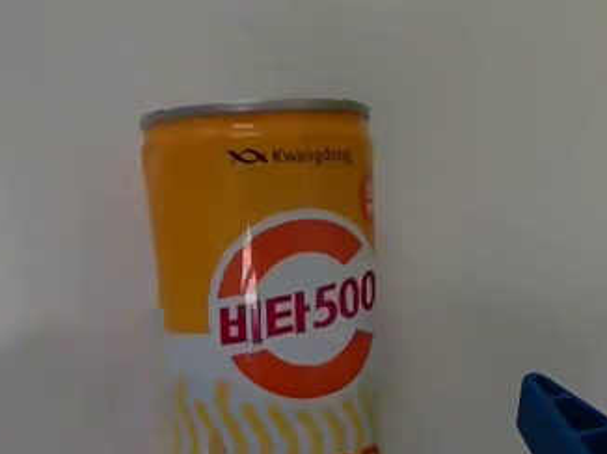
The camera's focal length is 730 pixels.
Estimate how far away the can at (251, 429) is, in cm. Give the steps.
True size ≈ 4.1 cm
Opposite edges: (171, 433), (376, 423)
Size in the image = √((376 - 171)² + (433 - 423)²) = 205 px
Distance = focal length · true size / size in the image = 730 · 4.1 / 205 = 14.6 cm
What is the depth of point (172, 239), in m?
0.145
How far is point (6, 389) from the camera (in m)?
0.176
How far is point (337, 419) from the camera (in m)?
0.142
